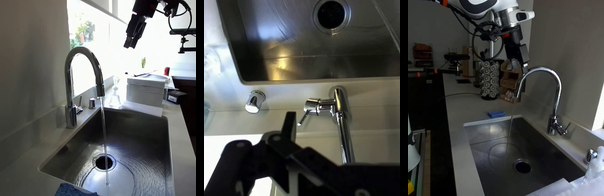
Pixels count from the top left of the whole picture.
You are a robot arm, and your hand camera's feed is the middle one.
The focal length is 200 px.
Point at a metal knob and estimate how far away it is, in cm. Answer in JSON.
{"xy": [255, 102], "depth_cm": 56.4}
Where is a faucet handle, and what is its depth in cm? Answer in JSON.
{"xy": [303, 118], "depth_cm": 53.4}
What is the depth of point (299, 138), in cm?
58.1
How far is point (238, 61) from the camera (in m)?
0.567
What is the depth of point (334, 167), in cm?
8.5
